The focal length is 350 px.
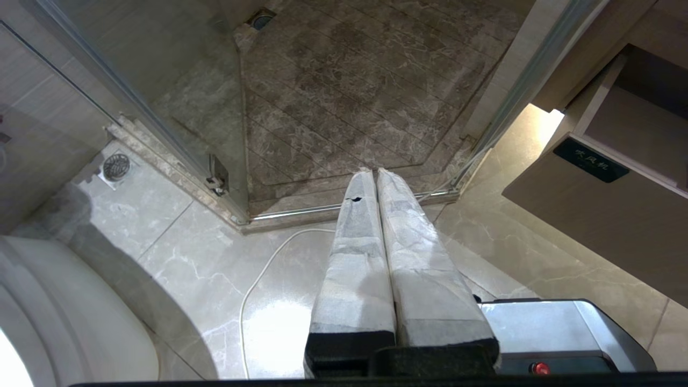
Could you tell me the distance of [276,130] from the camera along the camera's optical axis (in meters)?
1.043

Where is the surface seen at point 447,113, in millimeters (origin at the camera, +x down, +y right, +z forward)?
(-226, 268, 899)

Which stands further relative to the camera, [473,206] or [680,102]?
[473,206]

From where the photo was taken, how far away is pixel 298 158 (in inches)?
39.86

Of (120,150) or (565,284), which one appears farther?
(120,150)

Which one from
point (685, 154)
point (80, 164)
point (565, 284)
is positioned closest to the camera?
point (685, 154)

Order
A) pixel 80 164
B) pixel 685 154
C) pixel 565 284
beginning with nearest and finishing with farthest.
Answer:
pixel 685 154 < pixel 565 284 < pixel 80 164

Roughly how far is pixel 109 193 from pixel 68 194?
12.1cm

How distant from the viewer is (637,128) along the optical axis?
0.757 metres

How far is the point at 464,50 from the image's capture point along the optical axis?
1.029 meters

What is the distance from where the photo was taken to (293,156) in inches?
39.91

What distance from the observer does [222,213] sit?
929mm

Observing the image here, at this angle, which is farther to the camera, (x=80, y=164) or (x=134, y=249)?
(x=80, y=164)

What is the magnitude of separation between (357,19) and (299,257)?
0.868 meters

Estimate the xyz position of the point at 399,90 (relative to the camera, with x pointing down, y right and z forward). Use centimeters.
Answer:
(-30.4, 15.1, 94.9)

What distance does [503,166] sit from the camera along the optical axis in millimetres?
1020

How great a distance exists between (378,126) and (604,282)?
0.723 metres

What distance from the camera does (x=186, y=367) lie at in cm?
81.2

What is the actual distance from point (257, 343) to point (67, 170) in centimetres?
76.9

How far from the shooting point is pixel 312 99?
3.558ft

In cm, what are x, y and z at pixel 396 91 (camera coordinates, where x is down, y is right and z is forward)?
(-29.9, 14.2, 94.5)

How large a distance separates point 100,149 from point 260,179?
1.673 feet

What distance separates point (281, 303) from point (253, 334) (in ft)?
0.314
